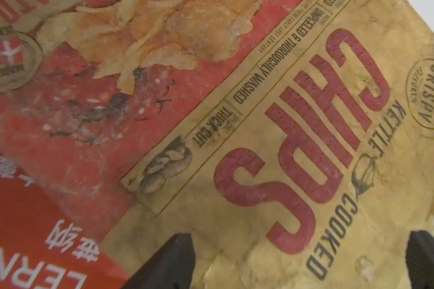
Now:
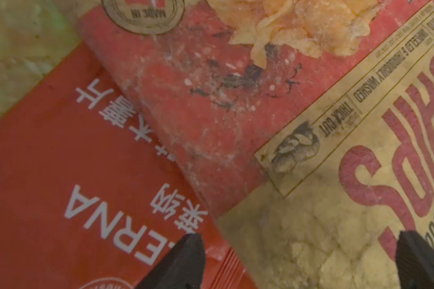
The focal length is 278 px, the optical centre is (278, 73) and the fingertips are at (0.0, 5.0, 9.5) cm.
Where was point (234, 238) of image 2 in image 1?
[119, 260]
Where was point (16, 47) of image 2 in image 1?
out of view
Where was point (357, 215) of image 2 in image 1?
[240, 217]
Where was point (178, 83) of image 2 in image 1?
[37, 130]
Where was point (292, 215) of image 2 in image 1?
[167, 231]
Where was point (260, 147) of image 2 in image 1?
[126, 173]
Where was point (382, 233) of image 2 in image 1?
[270, 229]
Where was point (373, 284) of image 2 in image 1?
[263, 280]
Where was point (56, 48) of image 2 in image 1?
out of view
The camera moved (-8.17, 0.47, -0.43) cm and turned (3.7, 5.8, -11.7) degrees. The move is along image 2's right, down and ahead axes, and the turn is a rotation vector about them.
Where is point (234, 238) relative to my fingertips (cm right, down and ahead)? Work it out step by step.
In image 1: (119, 260)
Lens distortion: small
With the camera's turn undone = (119, 260) rotated by (-3.7, -5.8, 11.7) degrees = (29, 259)
Disparity in x = 29 - 234 = -205 px
Pixels from centre = 29 - 278 = -249 px
Depth = (focal length * move right - pixels from centre * move ahead) / disparity = (278 * (-8.17) - (-249) * (-0.43)) / (-205) = (-2271.26 - 107.07) / (-205) = -2378.33 / (-205) = 11.6 cm
Right of the camera ~ -1.8 cm
Down from the camera ~ 6.5 cm
From the fingertips = (right, down, depth) - fingertips = (-1.8, 6.5, 11.6) - (0.0, 5.0, 9.5) = (-1.8, 1.5, 2.1) cm
Is that point where the fingertips would close? no
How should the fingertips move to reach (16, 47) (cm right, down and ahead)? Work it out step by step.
In image 1: out of view, so can't triangulate
Depth ~ 11.8 cm
Right of the camera = (x - centre x) * depth / focal length = (16 - 278) * 11.8 / 278 = -11.1 cm
Down from the camera = (y - centre y) * depth / focal length = (47 - 73) * 11.8 / 278 = -1.1 cm
From the fingertips = (right, down, depth) - fingertips = (-11.1, -1.1, 11.8) - (0.0, 5.0, 9.5) = (-11.1, -6.1, 2.3) cm
Is that point where the fingertips would close? no
